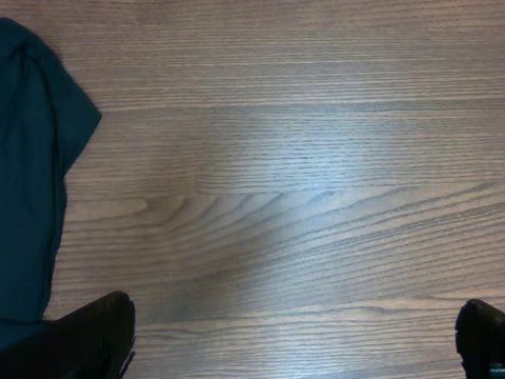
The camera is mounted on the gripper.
**Question:** Compute the distance between the fingertips and the dark cloth seen at (28, 112). [centimeters]
**Answer:** 32.8

